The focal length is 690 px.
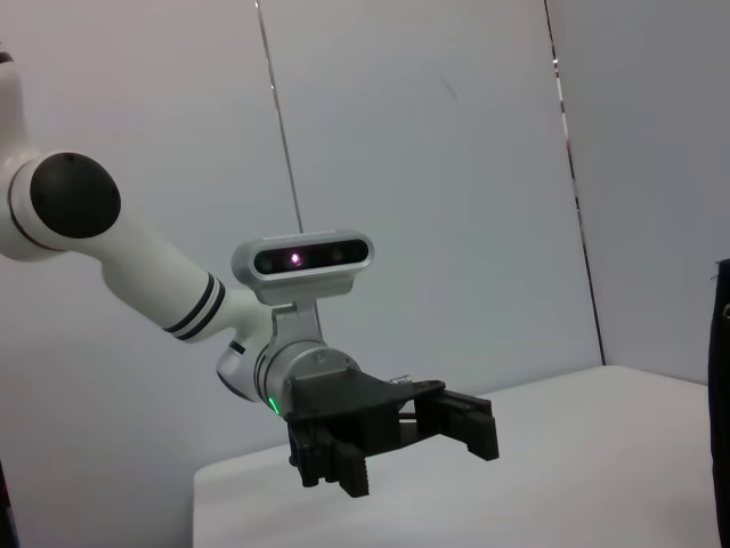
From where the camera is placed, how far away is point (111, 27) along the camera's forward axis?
0.809 metres

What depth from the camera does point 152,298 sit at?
556mm

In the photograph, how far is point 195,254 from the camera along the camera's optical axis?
84.4 cm

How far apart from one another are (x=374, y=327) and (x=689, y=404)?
1.273 feet

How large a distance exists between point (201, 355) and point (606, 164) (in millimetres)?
581

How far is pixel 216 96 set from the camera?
0.843 meters

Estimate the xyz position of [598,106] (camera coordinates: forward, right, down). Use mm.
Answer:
(912, 296, -221)

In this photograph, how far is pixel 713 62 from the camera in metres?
0.755

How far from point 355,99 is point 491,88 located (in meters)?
0.190

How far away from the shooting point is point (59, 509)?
0.824m

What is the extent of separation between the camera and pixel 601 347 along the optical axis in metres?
1.010

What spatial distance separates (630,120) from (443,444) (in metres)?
0.466

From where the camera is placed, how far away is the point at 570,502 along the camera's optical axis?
62.0cm

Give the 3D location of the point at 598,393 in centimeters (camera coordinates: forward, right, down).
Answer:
(89.8, 29.1, 15.2)

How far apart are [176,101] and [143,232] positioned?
0.342 metres

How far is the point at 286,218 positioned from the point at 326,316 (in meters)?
0.136

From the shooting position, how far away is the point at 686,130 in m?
0.809

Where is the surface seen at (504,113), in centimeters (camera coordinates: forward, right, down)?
(94.3, 17.9, -22.0)
